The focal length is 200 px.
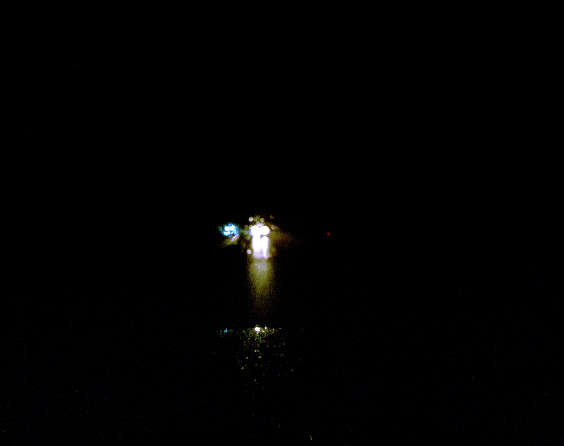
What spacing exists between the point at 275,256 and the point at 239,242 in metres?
8.39

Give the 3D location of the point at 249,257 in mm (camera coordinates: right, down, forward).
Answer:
(-1713, 1676, 10248)

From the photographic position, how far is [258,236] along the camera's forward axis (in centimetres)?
2795

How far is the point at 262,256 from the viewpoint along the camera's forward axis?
34.2 feet

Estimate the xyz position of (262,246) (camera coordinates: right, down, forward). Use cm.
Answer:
(-161, 162, 1531)

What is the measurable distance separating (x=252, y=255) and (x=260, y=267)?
3.12 metres

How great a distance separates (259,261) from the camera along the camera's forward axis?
30.0ft

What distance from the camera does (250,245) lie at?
15712 mm

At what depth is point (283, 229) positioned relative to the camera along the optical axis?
144 ft

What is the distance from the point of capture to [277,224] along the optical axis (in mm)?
43455

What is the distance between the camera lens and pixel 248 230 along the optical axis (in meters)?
52.5

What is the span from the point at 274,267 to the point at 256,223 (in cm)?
5247

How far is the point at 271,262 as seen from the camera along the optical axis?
8.82 metres

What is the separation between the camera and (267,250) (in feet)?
41.1

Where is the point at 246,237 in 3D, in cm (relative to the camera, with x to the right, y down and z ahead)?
(-467, 157, 2557)

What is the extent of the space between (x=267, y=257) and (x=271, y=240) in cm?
969
